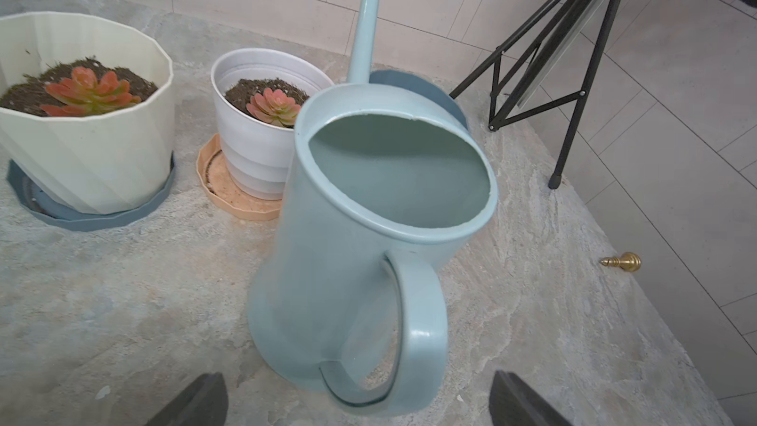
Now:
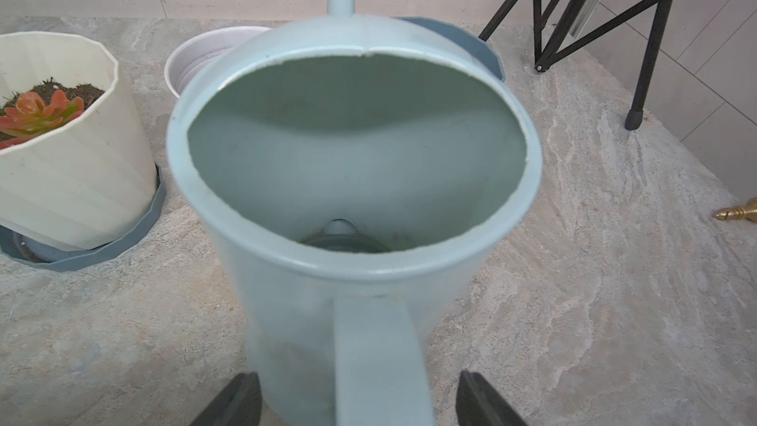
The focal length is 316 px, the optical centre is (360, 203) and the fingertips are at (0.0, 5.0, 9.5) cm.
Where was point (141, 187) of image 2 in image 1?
[164, 167]
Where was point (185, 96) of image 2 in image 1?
[304, 117]
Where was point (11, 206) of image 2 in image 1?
[64, 165]
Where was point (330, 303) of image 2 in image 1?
[382, 254]
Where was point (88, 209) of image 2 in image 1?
[122, 179]
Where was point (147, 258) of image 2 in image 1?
[156, 230]
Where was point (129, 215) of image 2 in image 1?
[148, 189]
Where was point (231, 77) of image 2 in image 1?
[334, 112]
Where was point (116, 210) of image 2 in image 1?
[142, 184]
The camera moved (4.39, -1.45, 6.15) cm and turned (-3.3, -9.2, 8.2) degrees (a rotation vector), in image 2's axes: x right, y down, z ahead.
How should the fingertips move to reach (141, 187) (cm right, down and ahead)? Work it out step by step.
Same point in image 1: (164, 167)
Lens distortion: small
Without the rotation = (164, 167) rotated by (3.3, 9.2, -8.2) degrees = (223, 175)
Disparity in x = 223 - 141 = 82 px
Pixels from centre = 223 - 360 = -137 px
Depth = (focal length * move right - pixels from centre * move ahead) / disparity = (316 * 4.39 - (-137) * 6.15) / 82 = (1387.24 - (-842.55)) / 82 = 2229.79 / 82 = 27.2 cm
Right of the camera = (x - centre x) * depth / focal length = (141 - 360) * 27.2 / 316 = -18.9 cm
Down from the camera = (y - centre y) * depth / focal length = (187 - 203) * 27.2 / 316 = -1.4 cm
Offset = (right, down, depth) - fingertips = (-18.9, -1.4, 27.2) - (0.0, 5.0, 9.5) = (-18.9, -6.4, 17.7) cm
Between the fingers? no
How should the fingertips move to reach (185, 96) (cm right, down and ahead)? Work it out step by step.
Same point in image 1: (304, 117)
Lens distortion: small
Without the rotation = (304, 117) rotated by (3.3, 9.2, -8.2) degrees = (342, 104)
Disparity in x = 342 - 185 = 157 px
Pixels from centre = 342 - 360 = -18 px
Depth = (focal length * move right - pixels from centre * move ahead) / disparity = (316 * 4.39 - (-18) * 6.15) / 157 = (1387.24 - (-110.7)) / 157 = 1497.94 / 157 = 9.5 cm
Right of the camera = (x - centre x) * depth / focal length = (185 - 360) * 9.5 / 316 = -5.3 cm
Down from the camera = (y - centre y) * depth / focal length = (96 - 203) * 9.5 / 316 = -3.2 cm
Offset = (right, down, depth) - fingertips = (-5.3, -3.2, 9.5) - (0.0, 5.0, 9.5) = (-5.3, -8.2, 0.0) cm
Between the fingers? no
